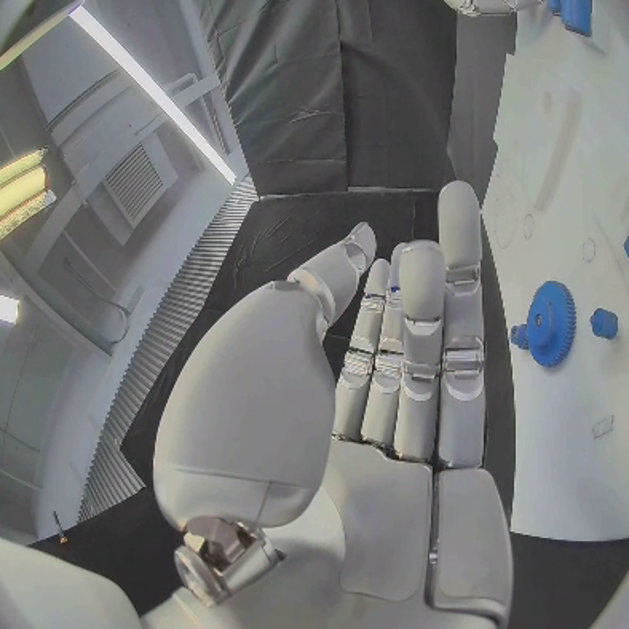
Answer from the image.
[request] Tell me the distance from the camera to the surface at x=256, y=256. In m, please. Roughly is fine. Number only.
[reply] 1.4
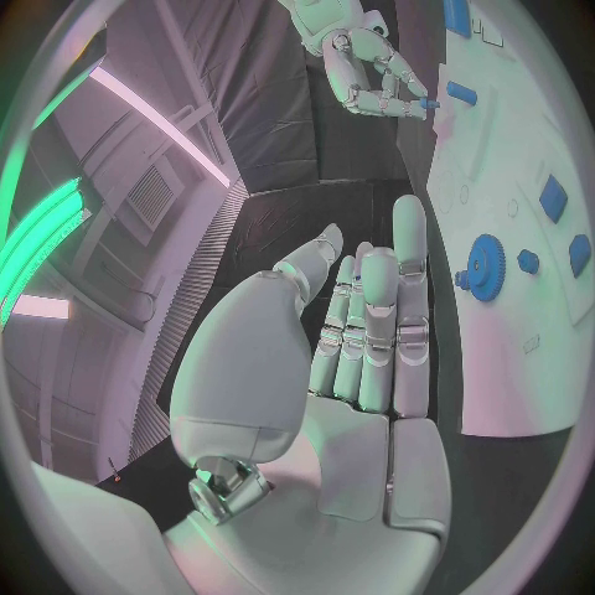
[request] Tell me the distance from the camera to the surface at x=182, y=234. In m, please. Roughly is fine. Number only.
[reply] 1.5
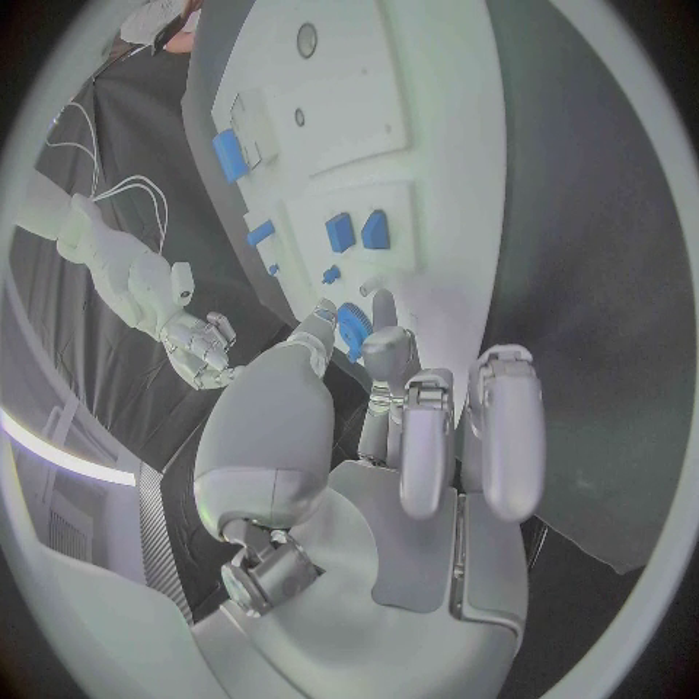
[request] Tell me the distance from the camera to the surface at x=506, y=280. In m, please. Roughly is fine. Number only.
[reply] 0.1
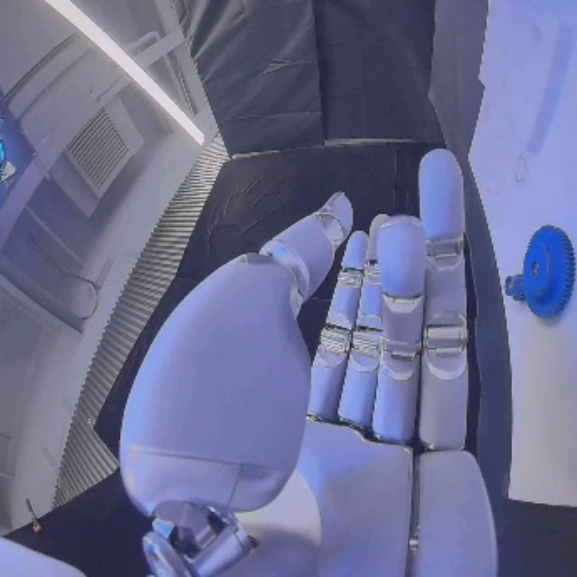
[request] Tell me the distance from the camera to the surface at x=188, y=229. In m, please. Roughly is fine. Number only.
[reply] 1.4
